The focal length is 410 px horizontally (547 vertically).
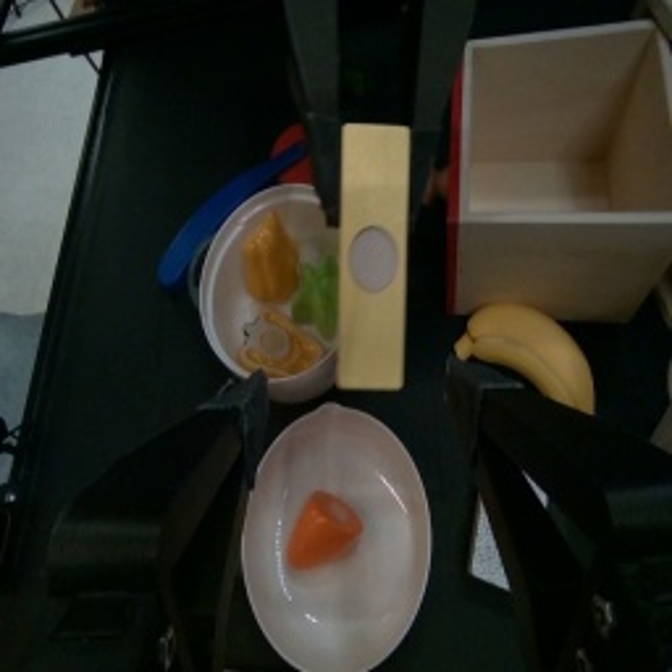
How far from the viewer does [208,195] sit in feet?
1.372

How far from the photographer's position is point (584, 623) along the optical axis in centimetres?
8.0

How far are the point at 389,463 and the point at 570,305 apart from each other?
0.154 m

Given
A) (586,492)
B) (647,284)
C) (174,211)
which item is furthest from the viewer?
(174,211)

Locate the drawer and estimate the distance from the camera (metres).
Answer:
(565, 153), 0.346 metres

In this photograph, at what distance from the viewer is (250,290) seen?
1.084 feet

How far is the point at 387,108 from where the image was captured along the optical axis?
0.423 m

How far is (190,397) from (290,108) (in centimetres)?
25.9

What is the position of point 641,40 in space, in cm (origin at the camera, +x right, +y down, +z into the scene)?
(20.5, -14.9, 27.3)

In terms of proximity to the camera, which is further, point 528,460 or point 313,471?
point 313,471

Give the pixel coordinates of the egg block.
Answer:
(376,250)

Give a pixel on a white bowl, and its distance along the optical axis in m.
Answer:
[397, 539], 0.268 m

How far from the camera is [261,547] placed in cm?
27.2

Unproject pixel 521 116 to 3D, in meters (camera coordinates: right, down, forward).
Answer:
(0.149, -0.133, 0.329)

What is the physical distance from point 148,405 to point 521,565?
1.016 feet

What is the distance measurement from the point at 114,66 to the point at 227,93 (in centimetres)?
18.0

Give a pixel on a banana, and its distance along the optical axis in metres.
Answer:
(523, 355), 0.286 metres

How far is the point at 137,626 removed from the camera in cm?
6.7

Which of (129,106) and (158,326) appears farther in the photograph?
(129,106)

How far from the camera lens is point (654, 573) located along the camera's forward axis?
0.070 metres

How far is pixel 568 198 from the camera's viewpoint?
13.31 inches
